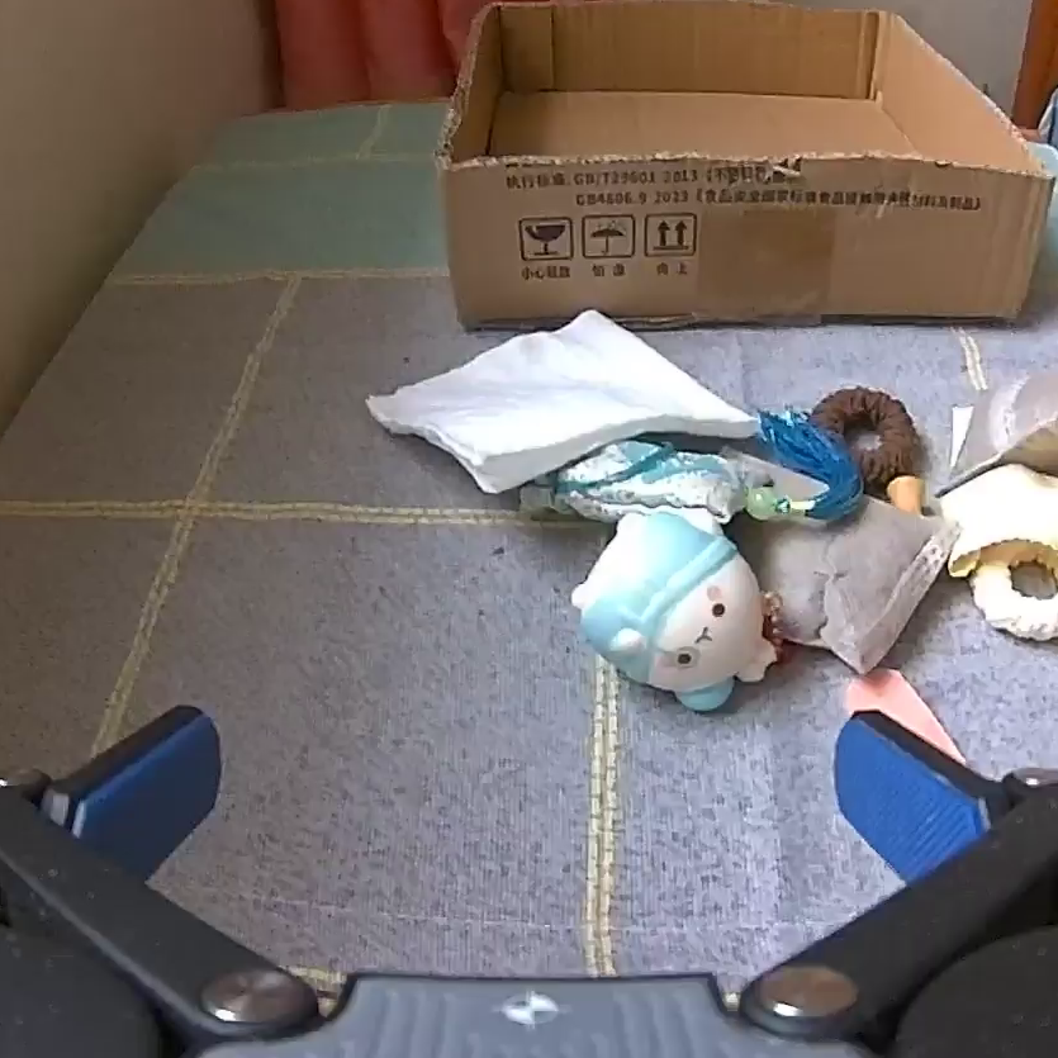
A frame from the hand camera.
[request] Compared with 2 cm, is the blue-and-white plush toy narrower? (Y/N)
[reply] N.
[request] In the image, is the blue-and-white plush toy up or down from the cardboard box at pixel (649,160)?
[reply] Down.
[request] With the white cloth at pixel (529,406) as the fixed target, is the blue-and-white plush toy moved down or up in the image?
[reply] Up.
